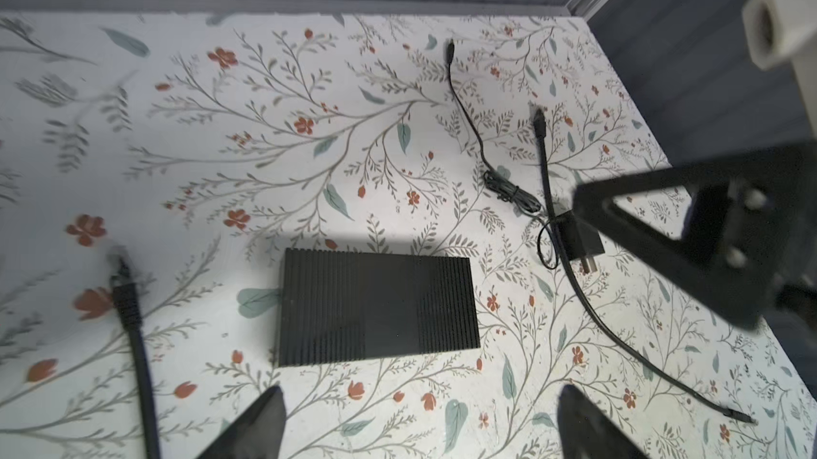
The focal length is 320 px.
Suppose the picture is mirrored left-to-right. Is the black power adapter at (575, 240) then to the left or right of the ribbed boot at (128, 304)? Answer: Left
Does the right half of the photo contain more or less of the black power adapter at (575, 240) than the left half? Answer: More
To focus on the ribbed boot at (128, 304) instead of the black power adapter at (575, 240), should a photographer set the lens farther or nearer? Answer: Nearer
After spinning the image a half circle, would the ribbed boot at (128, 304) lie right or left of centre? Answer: Right
